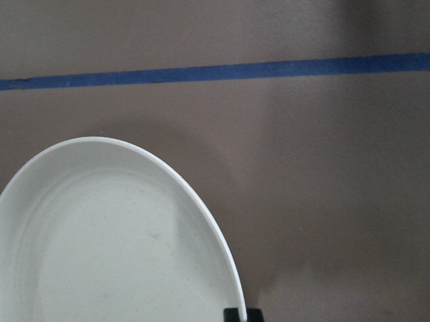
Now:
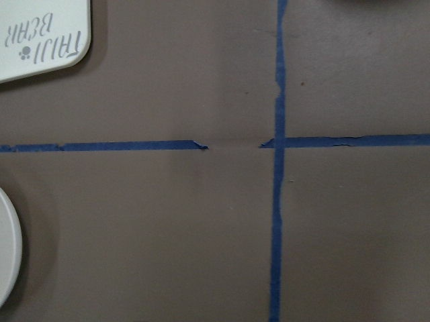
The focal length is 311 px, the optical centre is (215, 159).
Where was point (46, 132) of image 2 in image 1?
out of view
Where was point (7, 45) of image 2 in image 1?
out of view
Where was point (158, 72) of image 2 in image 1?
out of view
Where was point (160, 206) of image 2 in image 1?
out of view
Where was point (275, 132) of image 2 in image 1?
out of view
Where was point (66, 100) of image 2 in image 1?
out of view
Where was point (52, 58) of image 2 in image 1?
out of view
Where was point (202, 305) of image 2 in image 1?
out of view
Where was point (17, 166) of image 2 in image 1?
out of view
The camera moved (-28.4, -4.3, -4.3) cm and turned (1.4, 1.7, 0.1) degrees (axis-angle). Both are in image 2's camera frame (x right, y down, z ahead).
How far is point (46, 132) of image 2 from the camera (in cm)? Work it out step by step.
Same point in image 1: out of view, so can't triangulate
Depth by eye ~ 39.5 cm
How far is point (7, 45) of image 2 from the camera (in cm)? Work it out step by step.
Same point in image 1: out of view, so can't triangulate
Depth by eye ~ 42.4 cm
